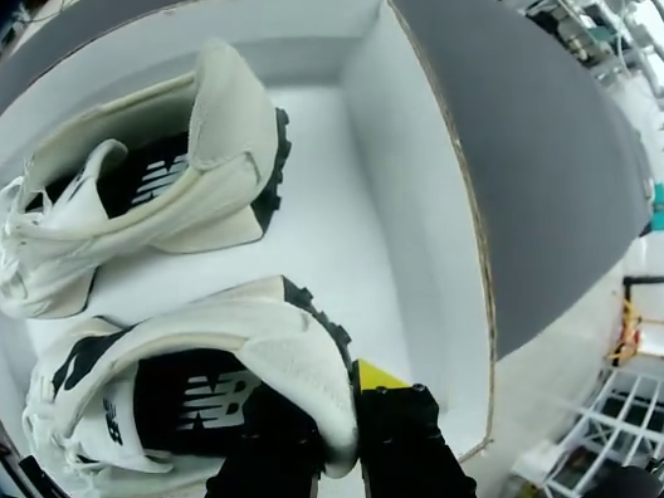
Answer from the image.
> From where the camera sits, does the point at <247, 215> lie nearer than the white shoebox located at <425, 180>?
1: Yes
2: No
2
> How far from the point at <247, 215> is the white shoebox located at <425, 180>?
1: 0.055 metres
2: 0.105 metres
2
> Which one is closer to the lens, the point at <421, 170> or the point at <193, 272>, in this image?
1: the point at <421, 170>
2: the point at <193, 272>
1
